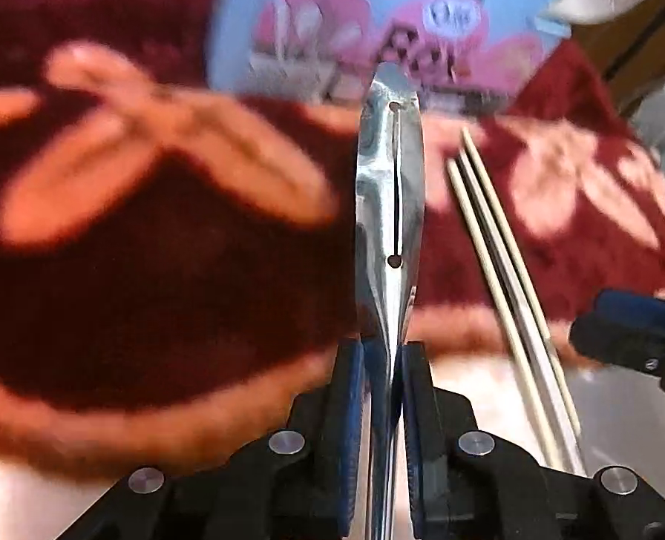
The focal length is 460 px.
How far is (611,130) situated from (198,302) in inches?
14.24

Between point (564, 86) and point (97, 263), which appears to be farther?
point (564, 86)

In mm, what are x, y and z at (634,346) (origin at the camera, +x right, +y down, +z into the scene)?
(114, 32, 146)

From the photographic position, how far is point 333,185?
0.628 ft

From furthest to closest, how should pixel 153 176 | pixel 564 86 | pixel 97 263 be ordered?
1. pixel 564 86
2. pixel 153 176
3. pixel 97 263

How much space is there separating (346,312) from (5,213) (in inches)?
5.27

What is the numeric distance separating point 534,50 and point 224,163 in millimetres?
177

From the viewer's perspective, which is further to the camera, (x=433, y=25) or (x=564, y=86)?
(x=564, y=86)

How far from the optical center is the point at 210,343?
0.146 meters

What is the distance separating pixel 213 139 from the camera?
18.2 centimetres

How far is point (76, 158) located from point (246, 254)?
7.9 centimetres

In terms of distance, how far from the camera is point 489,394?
0.559 feet

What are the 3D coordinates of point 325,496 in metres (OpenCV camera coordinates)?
(-0.002, 0.039, 0.073)

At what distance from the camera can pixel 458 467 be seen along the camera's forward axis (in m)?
0.075

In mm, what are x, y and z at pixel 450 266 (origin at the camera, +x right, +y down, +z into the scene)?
(50, -1, 193)

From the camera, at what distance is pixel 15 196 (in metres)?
0.140

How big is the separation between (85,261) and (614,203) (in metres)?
0.306

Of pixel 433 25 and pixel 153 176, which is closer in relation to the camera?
pixel 153 176

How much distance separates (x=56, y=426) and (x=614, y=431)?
230mm

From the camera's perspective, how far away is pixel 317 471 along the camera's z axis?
77 millimetres

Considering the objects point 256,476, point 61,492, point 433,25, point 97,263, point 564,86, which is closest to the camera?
point 256,476

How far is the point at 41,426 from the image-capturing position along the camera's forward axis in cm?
11.4

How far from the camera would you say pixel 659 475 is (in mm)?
176
